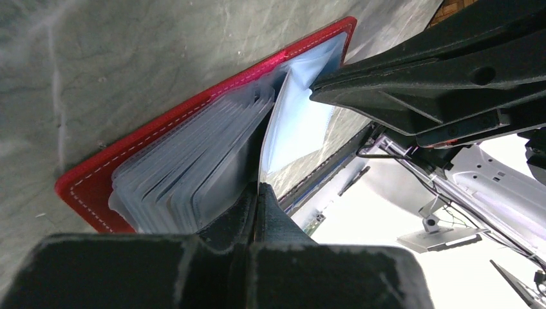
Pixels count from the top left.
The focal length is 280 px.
the point at [114, 89] depth estimate (millimetres): 78
more remote of the point at [216, 253] and the point at [173, 130]: point at [173, 130]
estimated depth of the point at [393, 219] (millimetres): 1088
sensor-to-point at [187, 165] distance (millimetres): 99
nearer of the point at [323, 232] and the point at [400, 113]: point at [400, 113]
